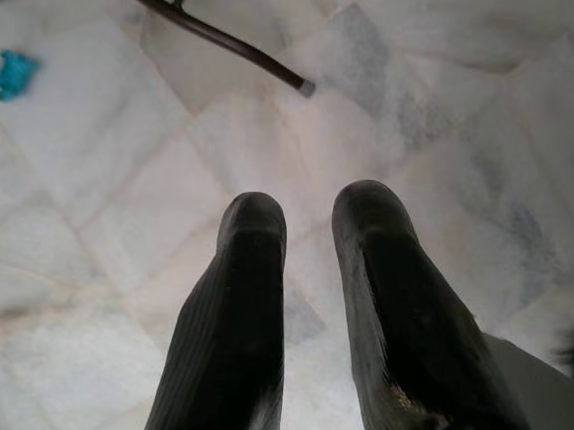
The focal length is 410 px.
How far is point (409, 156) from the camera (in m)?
0.659
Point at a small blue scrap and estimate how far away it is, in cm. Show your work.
Position in the image: (10, 73)
Edges: (1, 101), (22, 54)
Size in the image = √((22 - 1)² + (101 - 54)²) = 51 px
Physical size ≈ 10.3 cm
Distance from the camera = focal length × physical size / size in the image = 410 × 10.3 / 51 = 82.8 cm
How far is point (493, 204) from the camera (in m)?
0.638
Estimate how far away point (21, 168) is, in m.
0.777
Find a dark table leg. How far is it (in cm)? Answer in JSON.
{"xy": [201, 25], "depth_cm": 55.6}
